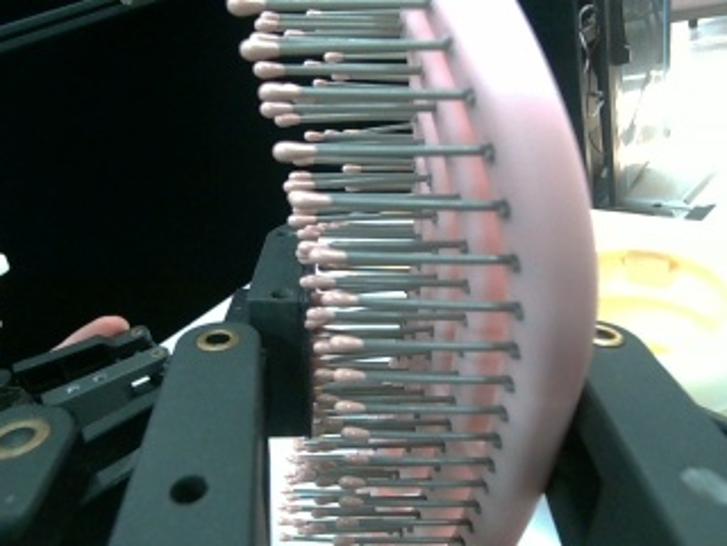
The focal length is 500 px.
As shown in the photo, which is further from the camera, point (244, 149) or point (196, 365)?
point (244, 149)

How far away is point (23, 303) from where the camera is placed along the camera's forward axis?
3.384 feet

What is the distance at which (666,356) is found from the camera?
0.188m

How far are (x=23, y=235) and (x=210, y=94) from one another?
1.639 ft

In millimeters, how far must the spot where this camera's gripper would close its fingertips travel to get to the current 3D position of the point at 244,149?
1161

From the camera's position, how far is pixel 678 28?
3.415 metres

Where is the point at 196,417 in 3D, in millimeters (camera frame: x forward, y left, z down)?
(60, 20, 18)

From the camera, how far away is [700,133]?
6.818 ft

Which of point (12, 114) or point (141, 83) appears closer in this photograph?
point (12, 114)

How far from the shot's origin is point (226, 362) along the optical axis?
0.070 meters

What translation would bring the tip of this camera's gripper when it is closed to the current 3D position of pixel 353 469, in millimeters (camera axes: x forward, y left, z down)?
(-23, 6, 29)

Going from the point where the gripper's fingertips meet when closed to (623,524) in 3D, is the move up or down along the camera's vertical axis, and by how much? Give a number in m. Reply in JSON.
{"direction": "down", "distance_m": 0.021}

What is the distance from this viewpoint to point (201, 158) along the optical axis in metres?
1.142

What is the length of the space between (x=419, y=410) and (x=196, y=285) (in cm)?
122.3

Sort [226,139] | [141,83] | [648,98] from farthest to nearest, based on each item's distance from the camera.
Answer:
[648,98], [226,139], [141,83]

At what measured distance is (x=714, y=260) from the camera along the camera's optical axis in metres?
0.387

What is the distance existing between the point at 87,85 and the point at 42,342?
0.563m

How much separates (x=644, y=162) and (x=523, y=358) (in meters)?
2.255

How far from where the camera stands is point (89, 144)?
1.008 metres

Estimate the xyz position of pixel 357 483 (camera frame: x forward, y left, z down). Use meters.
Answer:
(0.089, 0.001, 0.038)

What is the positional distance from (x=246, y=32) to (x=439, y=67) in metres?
1.204

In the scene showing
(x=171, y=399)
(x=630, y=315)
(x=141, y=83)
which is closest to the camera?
(x=171, y=399)

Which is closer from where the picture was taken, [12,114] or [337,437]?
[337,437]

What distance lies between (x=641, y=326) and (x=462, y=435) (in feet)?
0.725

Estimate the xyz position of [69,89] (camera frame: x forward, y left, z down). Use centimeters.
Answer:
(95.5, 58.6, -36.4)

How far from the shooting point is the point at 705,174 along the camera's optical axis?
1.811 meters

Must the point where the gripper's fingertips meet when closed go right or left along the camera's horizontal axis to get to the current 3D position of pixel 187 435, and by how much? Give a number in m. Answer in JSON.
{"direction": "left", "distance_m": 0.025}
